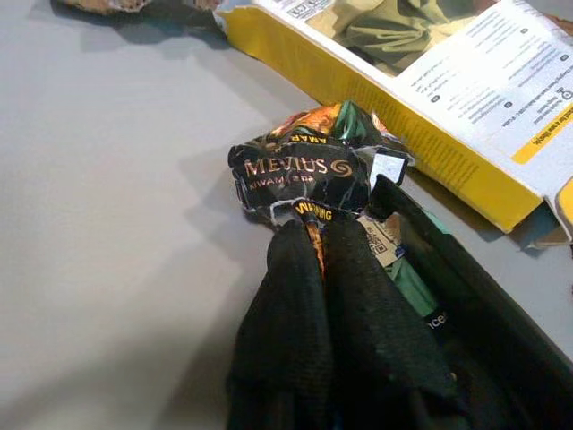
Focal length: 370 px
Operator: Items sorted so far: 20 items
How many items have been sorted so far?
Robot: 20 items
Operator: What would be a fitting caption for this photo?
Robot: A dark gripper reaches a crumpled black pack beside a yellow and white box on a pale surface.
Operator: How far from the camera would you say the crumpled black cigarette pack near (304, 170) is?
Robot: 10.8 centimetres, roughly.
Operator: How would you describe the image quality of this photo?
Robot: Somewhat grainy and soft
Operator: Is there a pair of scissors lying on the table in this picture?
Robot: No, there are no scissors.
